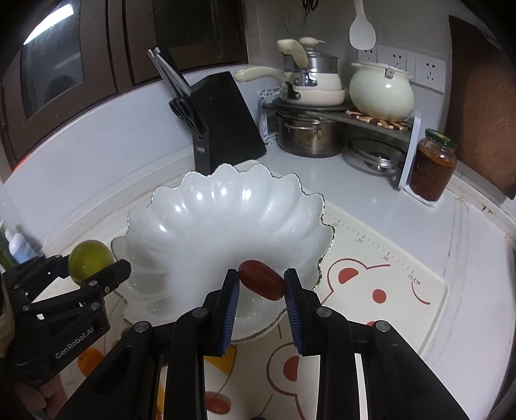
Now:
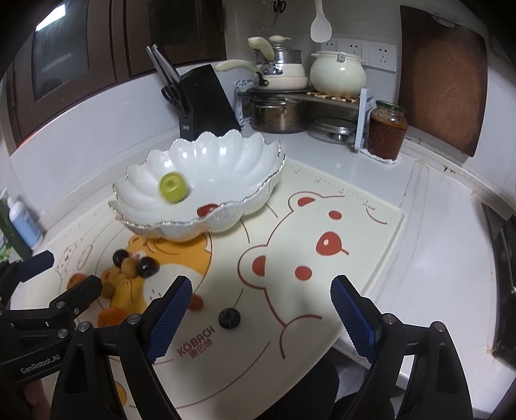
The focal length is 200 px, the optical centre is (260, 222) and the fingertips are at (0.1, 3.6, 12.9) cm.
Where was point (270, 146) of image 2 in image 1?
[310, 197]
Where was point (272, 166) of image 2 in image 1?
[314, 229]
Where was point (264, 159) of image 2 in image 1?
[302, 213]
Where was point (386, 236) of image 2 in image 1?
[427, 321]
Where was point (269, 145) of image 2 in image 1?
[308, 196]
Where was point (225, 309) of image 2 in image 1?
[251, 418]
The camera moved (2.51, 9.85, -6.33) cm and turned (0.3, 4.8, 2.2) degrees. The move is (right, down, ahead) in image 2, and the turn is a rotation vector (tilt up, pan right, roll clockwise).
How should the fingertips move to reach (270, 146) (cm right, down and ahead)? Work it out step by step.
Match in image 1: (310, 197)
Lens distortion: too large to triangulate
Depth by eye ≈ 32.4 cm
Right of the camera ≈ 1.7 cm
Down from the camera ≈ -13.0 cm
Offset = (right, down, depth) − fingertips = (1.7, -13.0, 32.4) − (0.1, 3.6, 12.9) = (1.6, -16.6, 19.5) cm
Is that point where the fingertips would close? no
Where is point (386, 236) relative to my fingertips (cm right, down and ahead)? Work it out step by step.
Match in image 1: (427, 321)
Lens distortion: too large to triangulate
Depth by eye ≈ 24.1 cm
Right of the camera ≈ 17.7 cm
Down from the camera ≈ 2.1 cm
Offset = (right, down, depth) − fingertips = (17.7, 2.1, 24.1) − (0.1, 3.6, 12.9) = (17.6, -1.5, 11.2) cm
Is that point where the fingertips would close? no
